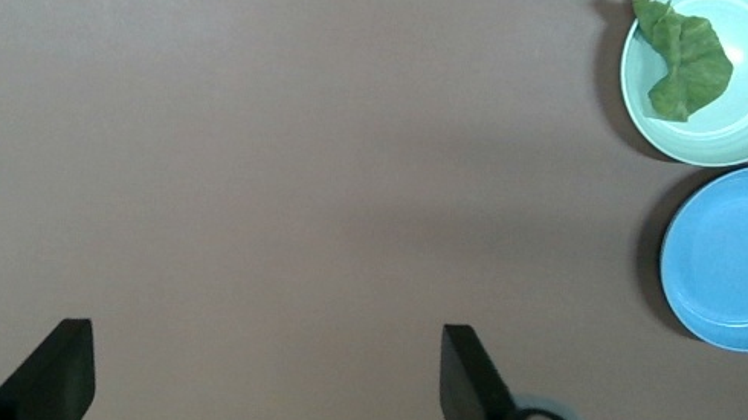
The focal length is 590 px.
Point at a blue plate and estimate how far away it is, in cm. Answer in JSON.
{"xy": [725, 243], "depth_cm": 61.3}
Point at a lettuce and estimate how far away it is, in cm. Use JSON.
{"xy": [686, 38], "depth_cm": 57.3}
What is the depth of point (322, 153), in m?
0.610
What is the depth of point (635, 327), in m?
0.633
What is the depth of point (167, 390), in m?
0.643
